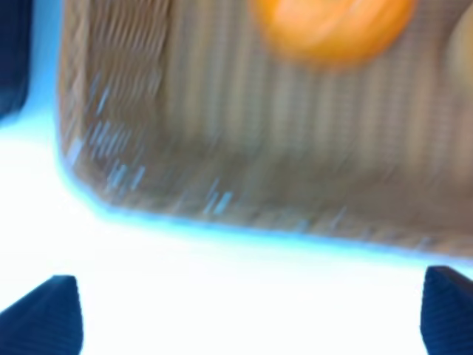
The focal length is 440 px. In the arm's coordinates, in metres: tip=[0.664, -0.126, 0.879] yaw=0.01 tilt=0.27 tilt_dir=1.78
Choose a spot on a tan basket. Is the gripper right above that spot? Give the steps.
Tan basket: pixel (186, 121)
Where the gripper would land: (255, 225)
Gap right in the picture ≈ -0.041 m
Gap up in the picture ≈ 0.046 m
Picture right, in the arm's axes = (cos(yaw), sin(yaw)) = (cos(0.01), sin(0.01)) = (1.000, 0.010)
Picture up, in the arm's axes = (-sin(yaw), cos(yaw)) = (-0.010, 1.000)
Move = gap right * picture right + gap up * picture up = -0.041 * (1.000, 0.010) + 0.046 * (-0.010, 1.000) = (-0.041, 0.046) m
New position = tip + move = (0.664, -0.126) + (-0.041, 0.046) = (0.623, -0.080) m
Length of the move = sqrt((-0.041)^2 + 0.046^2) = 0.062 m
Lined up (within 0.02 m)? 0.062 >= 0.02, so no
